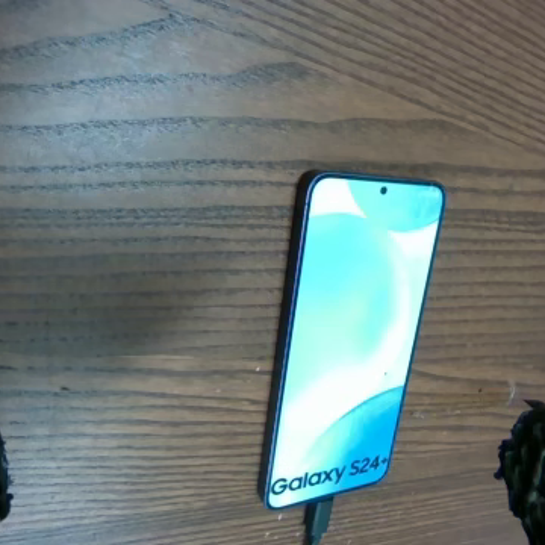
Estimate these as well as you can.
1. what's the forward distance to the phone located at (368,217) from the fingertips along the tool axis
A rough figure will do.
12 cm
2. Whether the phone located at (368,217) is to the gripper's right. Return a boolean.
True
